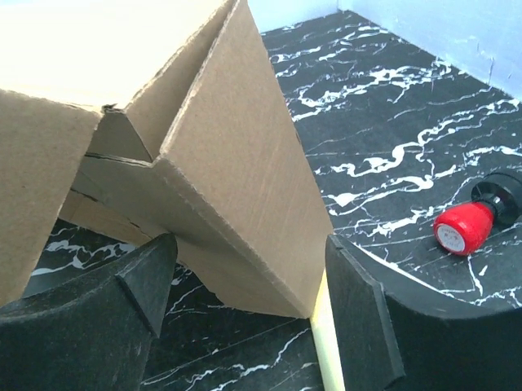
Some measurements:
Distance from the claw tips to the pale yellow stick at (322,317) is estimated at 11.3 cm.
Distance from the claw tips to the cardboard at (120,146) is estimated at 7.3 cm.
